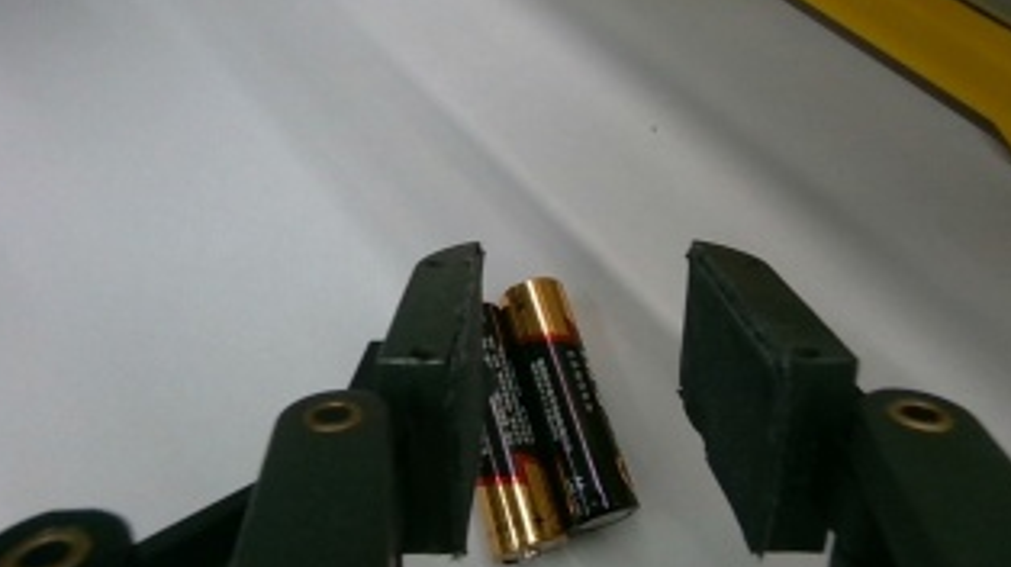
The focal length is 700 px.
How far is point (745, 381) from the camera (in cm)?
8.2
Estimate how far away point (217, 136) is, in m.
0.185
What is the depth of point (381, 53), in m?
0.199
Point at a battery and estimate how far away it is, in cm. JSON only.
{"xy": [590, 481], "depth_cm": 12.4}
